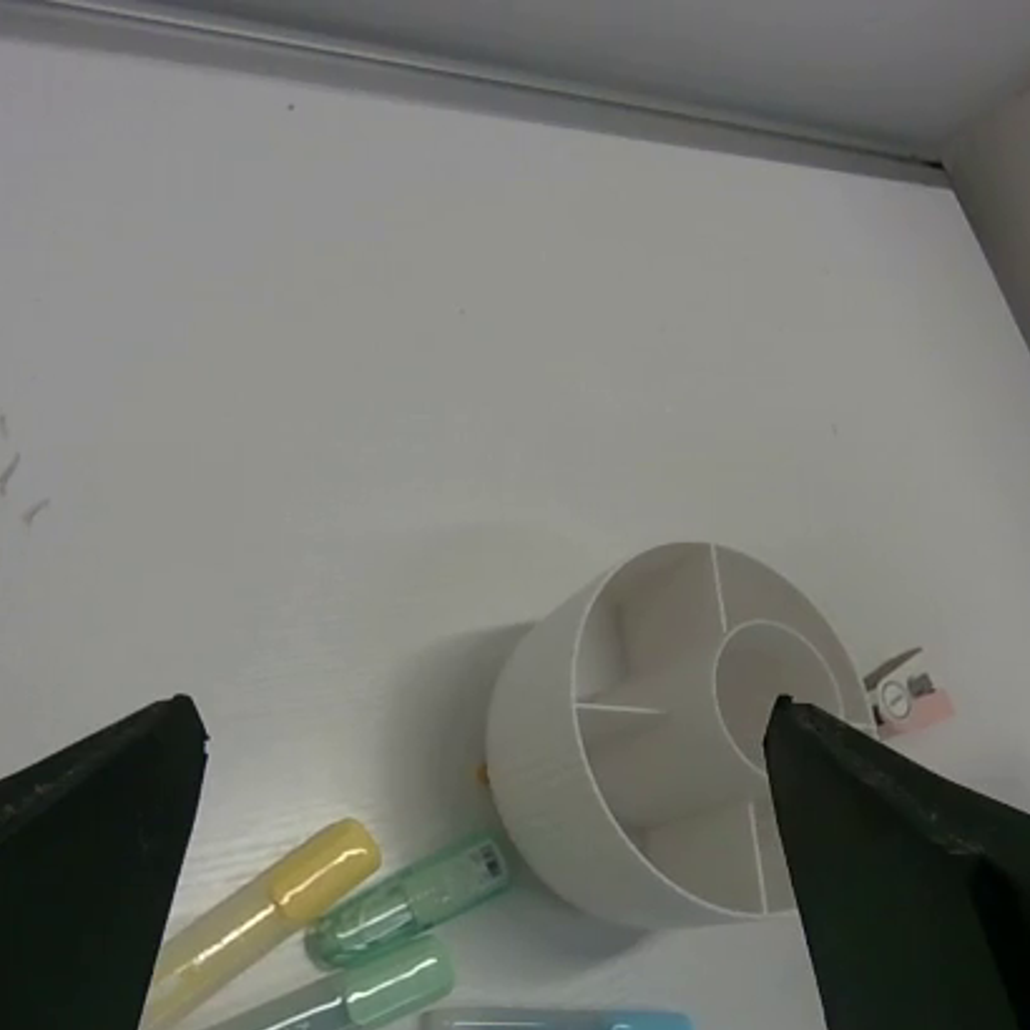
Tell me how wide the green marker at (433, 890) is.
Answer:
The green marker at (433, 890): about 2.6 centimeters.
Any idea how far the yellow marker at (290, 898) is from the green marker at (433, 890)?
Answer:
Straight line: 5.8 centimeters.
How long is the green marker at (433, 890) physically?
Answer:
About 8.6 centimeters, I think.
